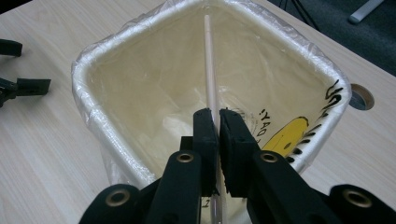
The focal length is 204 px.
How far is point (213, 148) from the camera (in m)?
0.077
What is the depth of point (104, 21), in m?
0.373
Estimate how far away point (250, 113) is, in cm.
27.1
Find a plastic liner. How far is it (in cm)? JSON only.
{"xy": [88, 107], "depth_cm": 12.9}
